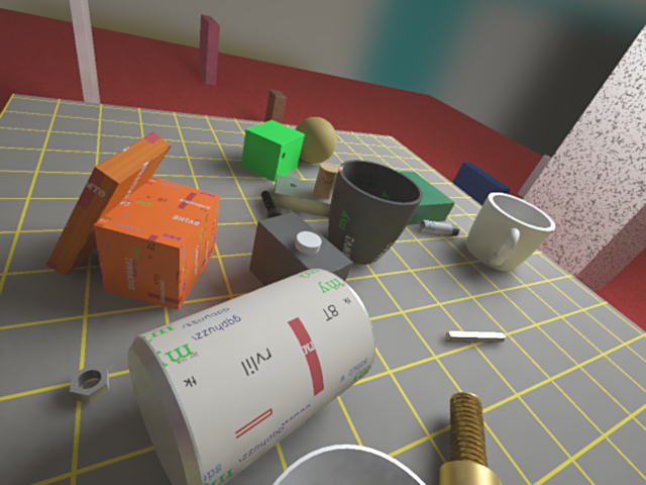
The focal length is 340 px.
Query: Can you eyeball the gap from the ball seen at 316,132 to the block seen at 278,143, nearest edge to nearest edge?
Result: around 0.007 metres
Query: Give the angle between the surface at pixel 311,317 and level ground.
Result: around 13 deg
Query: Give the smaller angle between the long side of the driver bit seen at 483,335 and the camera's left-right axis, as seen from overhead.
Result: around 10 deg
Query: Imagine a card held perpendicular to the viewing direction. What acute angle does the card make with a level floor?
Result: around 55 deg
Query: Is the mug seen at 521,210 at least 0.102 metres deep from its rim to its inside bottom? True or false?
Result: false
